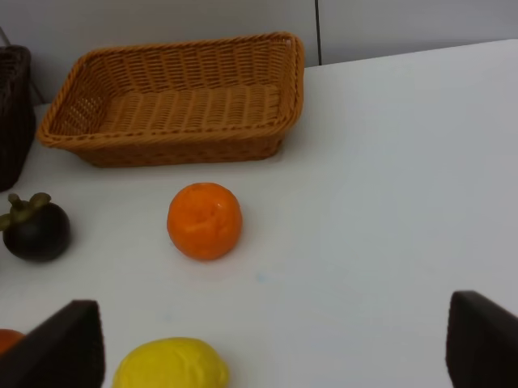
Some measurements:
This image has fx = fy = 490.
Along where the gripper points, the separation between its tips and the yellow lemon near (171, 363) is 18 centimetres.
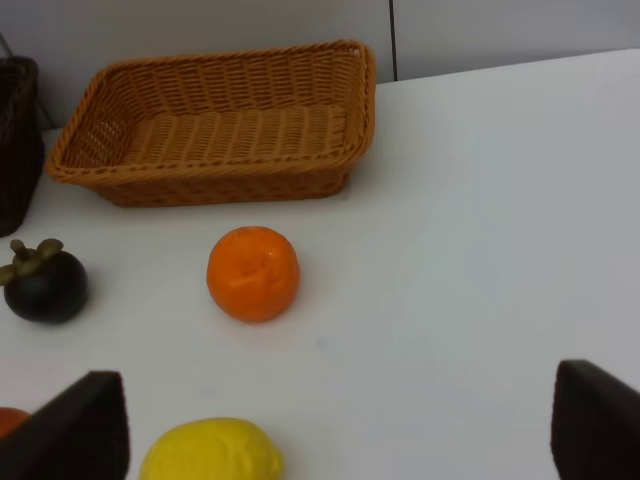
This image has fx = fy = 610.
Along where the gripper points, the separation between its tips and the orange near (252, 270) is 31 centimetres.
